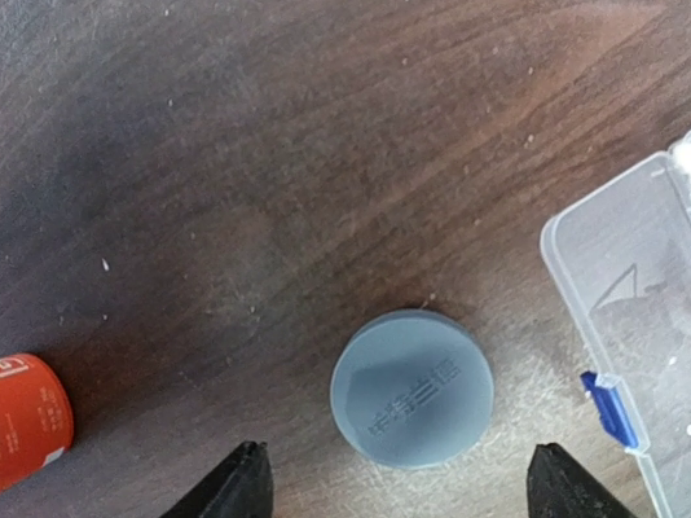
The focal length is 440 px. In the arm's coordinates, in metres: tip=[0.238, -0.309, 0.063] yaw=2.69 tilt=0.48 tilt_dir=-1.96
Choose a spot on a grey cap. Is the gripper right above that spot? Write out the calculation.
Grey cap: at (412, 389)
Going straight down, the gripper lands at: (404, 421)
Gap right in the picture ≈ 0.002 m
Gap up in the picture ≈ 0.010 m
Picture right, in the arm's axes = (cos(yaw), sin(yaw)) = (cos(2.69), sin(2.69)) = (-0.900, 0.436)
Picture up, in the arm's axes = (-sin(yaw), cos(yaw)) = (-0.436, -0.900)
Move = gap right × picture right + gap up × picture up = 0.002 × (-0.900, 0.436) + 0.010 × (-0.436, -0.900) = (-0.006, -0.008) m
Target = tip + move = (0.238, -0.309) + (-0.006, -0.008) = (0.232, -0.317) m
Distance to move = √((-0.006)² + (-0.008)²) = 0.010 m
Lined up (within 0.02 m)? 0.010 < 0.02, so yes
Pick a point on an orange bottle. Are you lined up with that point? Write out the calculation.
Orange bottle: at (35, 415)
Going straight down, the gripper lands at: (404, 421)
Gap right in the picture ≈ -0.153 m
Gap up in the picture ≈ -0.016 m
Picture right, in the arm's axes = (cos(yaw), sin(yaw)) = (cos(2.69), sin(2.69)) = (-0.900, 0.436)
Picture up, in the arm's axes = (-sin(yaw), cos(yaw)) = (-0.436, -0.900)
Move = gap right × picture right + gap up × picture up = -0.153 × (-0.900, 0.436) + (-0.016) × (-0.436, -0.900) = (0.145, -0.052) m
Target = tip + move = (0.238, -0.309) + (0.145, -0.052) = (0.383, -0.361) m
Distance to move = √(0.145² + (-0.052)²) = 0.154 m
Lined up (within 0.02 m)? 0.154 ≥ 0.02, so no
